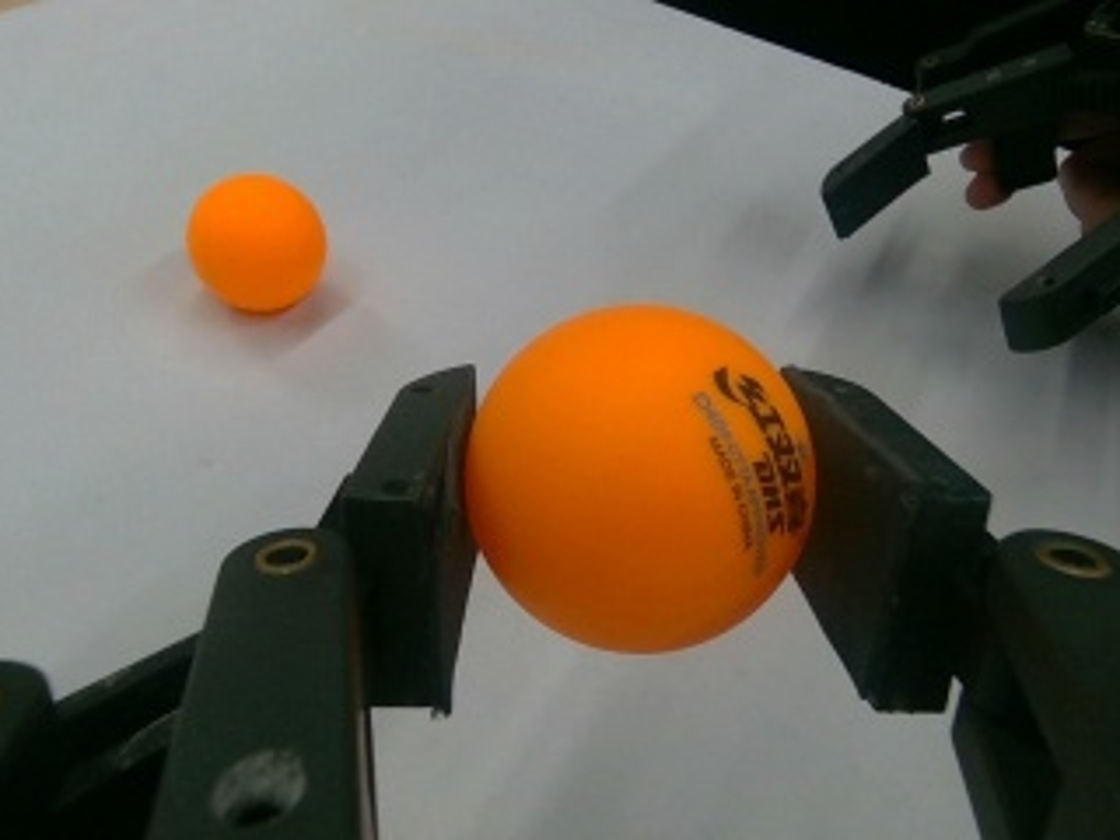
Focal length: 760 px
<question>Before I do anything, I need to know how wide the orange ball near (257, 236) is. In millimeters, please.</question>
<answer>37</answer>
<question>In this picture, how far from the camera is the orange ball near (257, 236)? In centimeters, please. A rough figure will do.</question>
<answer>22</answer>
